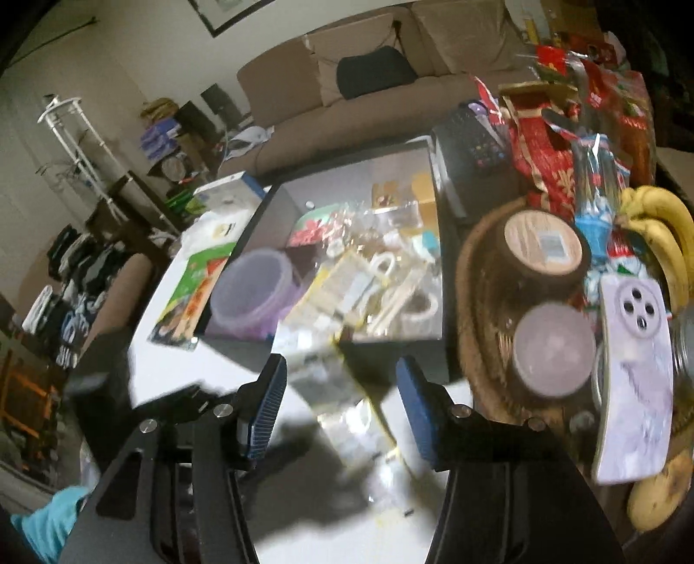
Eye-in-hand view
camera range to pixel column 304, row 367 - 21.1 cm
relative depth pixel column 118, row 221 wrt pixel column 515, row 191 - 80.6 cm
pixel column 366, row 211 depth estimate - 37.6 cm
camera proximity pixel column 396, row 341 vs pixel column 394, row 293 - Pixel column 396, row 341
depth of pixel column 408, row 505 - 19.1 cm
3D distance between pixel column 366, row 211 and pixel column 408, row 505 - 37.3 cm
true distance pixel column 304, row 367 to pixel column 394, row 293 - 11.9 cm
